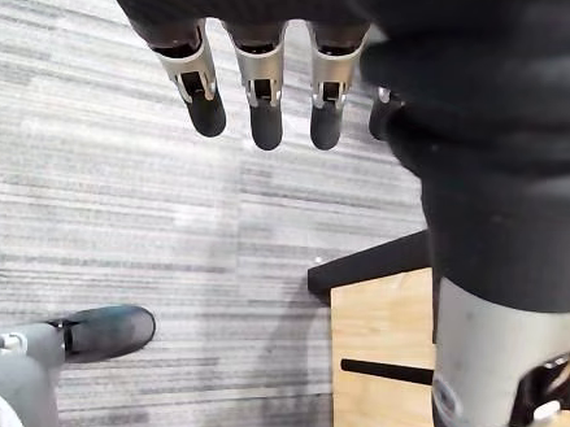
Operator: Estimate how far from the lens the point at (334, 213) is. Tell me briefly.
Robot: Roughly 0.779 meters.
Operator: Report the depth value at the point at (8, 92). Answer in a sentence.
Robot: It's about 0.672 meters away.
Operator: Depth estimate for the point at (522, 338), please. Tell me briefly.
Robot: About 0.063 meters from the camera.
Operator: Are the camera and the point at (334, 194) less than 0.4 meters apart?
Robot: Nope
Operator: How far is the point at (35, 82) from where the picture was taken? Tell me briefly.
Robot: Maybe 0.689 meters.
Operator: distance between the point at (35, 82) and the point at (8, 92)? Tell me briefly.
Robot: About 0.043 meters.
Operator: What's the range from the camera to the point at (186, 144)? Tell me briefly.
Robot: Around 0.732 meters.
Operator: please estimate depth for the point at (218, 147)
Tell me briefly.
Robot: 0.750 meters from the camera.
